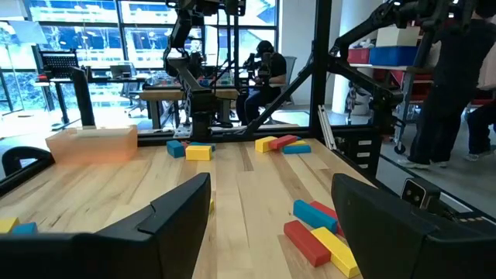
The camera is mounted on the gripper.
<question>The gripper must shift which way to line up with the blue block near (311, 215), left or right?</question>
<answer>right</answer>
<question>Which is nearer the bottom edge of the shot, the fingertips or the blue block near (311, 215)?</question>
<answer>the blue block near (311, 215)</answer>
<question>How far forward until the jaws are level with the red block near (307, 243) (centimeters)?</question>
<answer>16.4 centimeters</answer>
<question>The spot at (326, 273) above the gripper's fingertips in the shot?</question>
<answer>no</answer>
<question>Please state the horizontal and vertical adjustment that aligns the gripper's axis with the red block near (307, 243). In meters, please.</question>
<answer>right: 0.063 meters; down: 0.179 meters</answer>
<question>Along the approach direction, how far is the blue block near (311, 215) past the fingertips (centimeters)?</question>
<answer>22.3 centimeters</answer>
